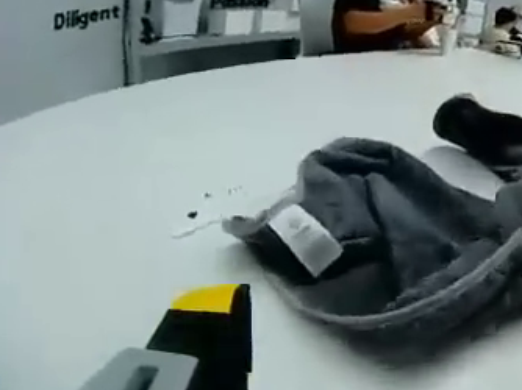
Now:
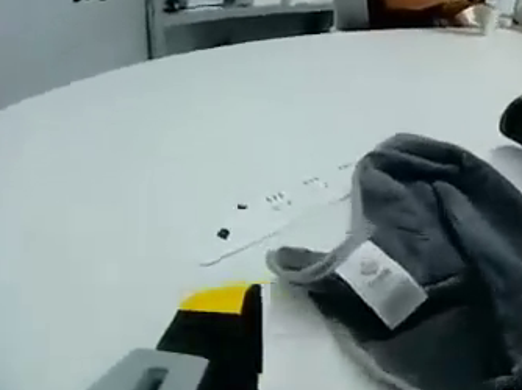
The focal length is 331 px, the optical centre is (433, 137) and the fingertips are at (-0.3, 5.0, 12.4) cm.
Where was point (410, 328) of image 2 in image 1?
[332, 277]
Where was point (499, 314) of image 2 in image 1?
[394, 257]
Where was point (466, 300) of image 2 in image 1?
[377, 256]
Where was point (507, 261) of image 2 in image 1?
[413, 224]
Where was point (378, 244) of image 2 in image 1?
[304, 208]
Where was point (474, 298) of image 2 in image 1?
[381, 252]
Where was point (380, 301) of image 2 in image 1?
[302, 250]
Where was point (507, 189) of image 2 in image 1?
[431, 178]
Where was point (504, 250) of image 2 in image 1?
[413, 218]
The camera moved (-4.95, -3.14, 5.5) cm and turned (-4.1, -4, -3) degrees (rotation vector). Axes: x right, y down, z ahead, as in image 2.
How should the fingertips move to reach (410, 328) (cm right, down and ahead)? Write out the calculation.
In image 1: (332, 277)
Lens distortion: too large to triangulate
Estimated depth ~ 17.5 cm
Right of the camera ~ -1.4 cm
Down from the camera ~ 11.5 cm
From the fingertips = (right, down, depth) - fingertips = (-1.4, 11.5, 17.5) - (-0.3, 5.0, 12.4) = (-1.1, 6.5, 5.1) cm
Between the fingers? no
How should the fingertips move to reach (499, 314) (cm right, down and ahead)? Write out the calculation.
In image 1: (394, 257)
Lens distortion: too large to triangulate
Estimated depth ~ 15.9 cm
Right of the camera ~ 3.6 cm
Down from the camera ~ 9.6 cm
From the fingertips = (right, down, depth) - fingertips = (3.6, 9.6, 15.9) - (-0.3, 5.0, 12.4) = (3.9, 4.6, 3.5) cm
Between the fingers? no
